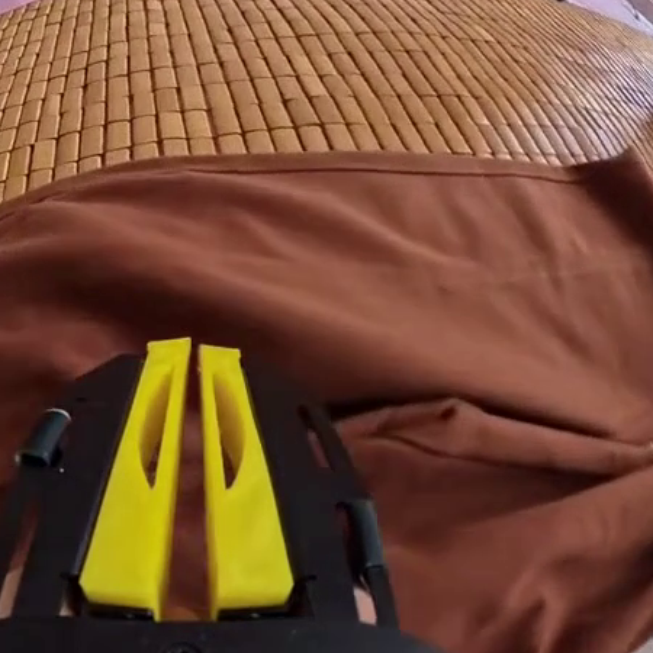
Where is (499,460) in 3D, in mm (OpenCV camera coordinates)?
(91, 65, 199)

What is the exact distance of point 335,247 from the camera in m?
0.244

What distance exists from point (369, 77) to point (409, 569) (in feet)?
1.196

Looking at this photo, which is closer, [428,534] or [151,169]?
[428,534]

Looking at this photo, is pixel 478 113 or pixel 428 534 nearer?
pixel 428 534

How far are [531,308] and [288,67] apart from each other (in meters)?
0.272

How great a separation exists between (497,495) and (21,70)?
1.707ft

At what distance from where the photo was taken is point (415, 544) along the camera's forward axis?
0.583ft

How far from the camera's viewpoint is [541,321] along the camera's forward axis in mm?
261

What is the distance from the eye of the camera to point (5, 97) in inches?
10.38

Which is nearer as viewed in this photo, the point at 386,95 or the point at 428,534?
the point at 428,534

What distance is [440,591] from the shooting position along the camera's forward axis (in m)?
0.170

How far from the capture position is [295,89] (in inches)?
12.17

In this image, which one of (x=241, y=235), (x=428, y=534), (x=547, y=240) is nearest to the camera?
(x=428, y=534)

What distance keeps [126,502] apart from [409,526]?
15.1 centimetres

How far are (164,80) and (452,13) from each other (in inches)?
14.97

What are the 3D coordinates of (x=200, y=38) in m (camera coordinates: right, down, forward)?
(-0.100, -0.280, 0.326)

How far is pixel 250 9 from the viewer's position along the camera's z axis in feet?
1.186

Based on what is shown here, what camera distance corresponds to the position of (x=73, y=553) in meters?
0.053

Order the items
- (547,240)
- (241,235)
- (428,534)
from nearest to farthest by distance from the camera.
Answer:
1. (428,534)
2. (241,235)
3. (547,240)

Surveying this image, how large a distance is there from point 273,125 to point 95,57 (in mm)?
200

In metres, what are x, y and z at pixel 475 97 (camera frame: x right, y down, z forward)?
(0.153, -0.209, 0.353)

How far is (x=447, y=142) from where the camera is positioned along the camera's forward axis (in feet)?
1.044
